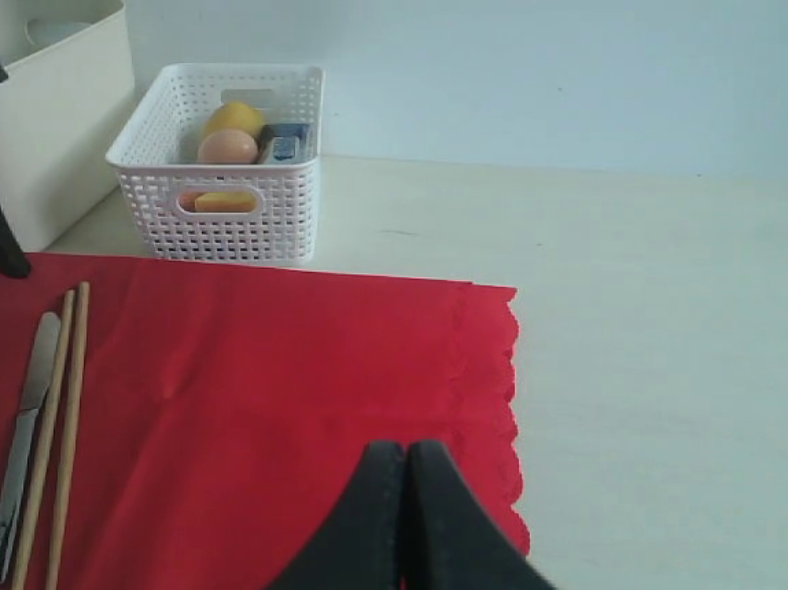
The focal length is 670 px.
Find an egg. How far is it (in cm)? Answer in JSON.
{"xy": [228, 144], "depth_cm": 57.7}
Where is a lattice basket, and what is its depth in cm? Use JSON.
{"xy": [148, 179], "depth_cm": 47.2}
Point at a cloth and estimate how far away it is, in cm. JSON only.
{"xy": [240, 384], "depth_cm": 41.5}
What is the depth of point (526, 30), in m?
0.597
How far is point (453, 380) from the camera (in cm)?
42.1
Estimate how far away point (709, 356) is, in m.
0.455
